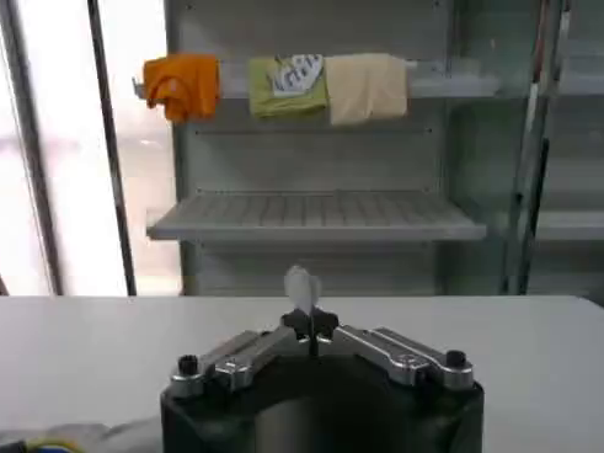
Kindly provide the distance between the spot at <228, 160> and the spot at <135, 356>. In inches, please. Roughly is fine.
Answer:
Close to 42 in.
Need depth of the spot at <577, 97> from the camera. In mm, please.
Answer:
Depth: 1305 mm.
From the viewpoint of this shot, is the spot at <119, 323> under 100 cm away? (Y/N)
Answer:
Y
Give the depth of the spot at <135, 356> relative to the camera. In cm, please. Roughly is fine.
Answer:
Its depth is about 42 cm.
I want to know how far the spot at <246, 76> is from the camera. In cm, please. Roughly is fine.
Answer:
The spot at <246, 76> sits about 103 cm away.
